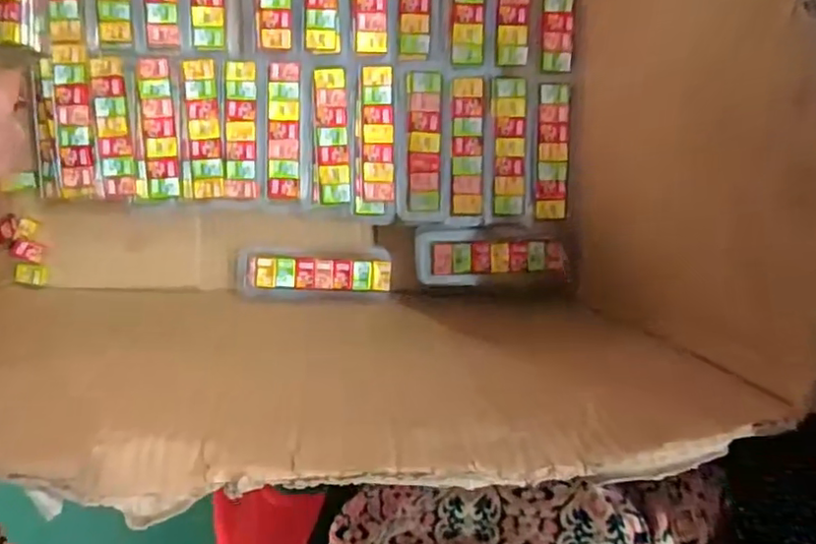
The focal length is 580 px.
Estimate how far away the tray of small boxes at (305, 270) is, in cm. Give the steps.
Edge pixels: (237, 272), (392, 271)
True size ≈ 14.4 cm
Apparent size = sqrt((392 - 237)^2 + (272 - 271)^2) = 155 px
Depth = focal length * true size / apparent size = 580 * 14.4 / 155 = 53.9 cm
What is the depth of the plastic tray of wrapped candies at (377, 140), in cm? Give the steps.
Edge pixels: (375, 64), (374, 217)
True size ≈ 13.6 cm
Apparent size = sqrt((375 - 374)^2 + (217 - 64)^2) = 153 px
Depth = focal length * true size / apparent size = 580 * 13.6 / 153 = 51.6 cm
